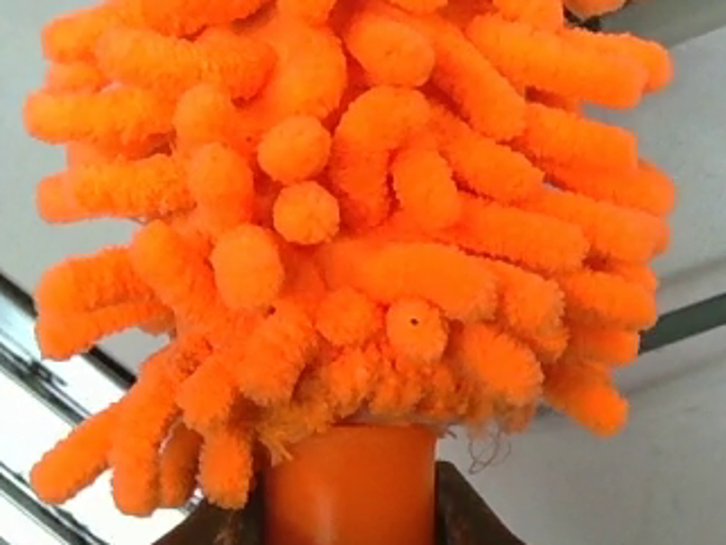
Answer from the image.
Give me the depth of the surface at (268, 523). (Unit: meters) around 0.114 meters
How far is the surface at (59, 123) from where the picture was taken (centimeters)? around 12.4 centimeters
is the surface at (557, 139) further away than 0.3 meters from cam no
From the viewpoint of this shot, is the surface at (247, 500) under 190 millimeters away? yes
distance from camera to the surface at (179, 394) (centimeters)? around 11.4 centimeters
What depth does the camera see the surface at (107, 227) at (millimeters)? around 295 millimeters
